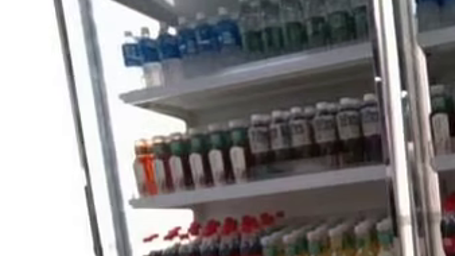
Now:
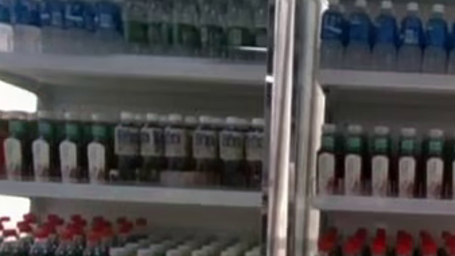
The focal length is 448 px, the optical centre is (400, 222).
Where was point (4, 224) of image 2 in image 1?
[179, 231]
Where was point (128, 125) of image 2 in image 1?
[258, 126]
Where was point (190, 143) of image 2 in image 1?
[312, 130]
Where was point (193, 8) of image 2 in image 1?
[296, 6]
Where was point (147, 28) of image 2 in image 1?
[260, 35]
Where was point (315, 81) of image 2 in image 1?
[417, 46]
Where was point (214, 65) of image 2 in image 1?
[322, 52]
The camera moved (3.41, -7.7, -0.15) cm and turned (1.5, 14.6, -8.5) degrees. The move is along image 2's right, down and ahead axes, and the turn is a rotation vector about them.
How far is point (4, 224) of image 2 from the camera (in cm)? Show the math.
Match in image 1: (179, 231)
Lens distortion: small
Without the rotation = (179, 231) rotated by (-1.5, -14.6, 8.5) degrees = (13, 197)
Disparity in y = 197 - 224 = -27 px
Pixels from centre = 197 - 222 = -25 px
Depth = (focal length × move down - pixels from centre × move ahead) / disparity = (448 × (-7.7) - (-25) × (-0.15)) / (-27) = (-3449.6 - 3.75) / (-27) = -3453.35 / (-27) = 127.9 cm
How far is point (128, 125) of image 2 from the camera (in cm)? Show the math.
Match in image 1: (258, 126)
Lens distortion: small
Without the rotation = (258, 126) rotated by (-1.5, -14.6, 8.5) degrees = (138, 96)
Disparity in y = 96 - 125 = -29 px
Pixels from centre = 96 - 222 = -126 px
Depth = (focal length × move down - pixels from centre × move ahead) / disparity = (448 × (-7.7) - (-126) × (-0.15)) / (-29) = (-3449.6 - 18.9) / (-29) = -3468.5 / (-29) = 119.6 cm
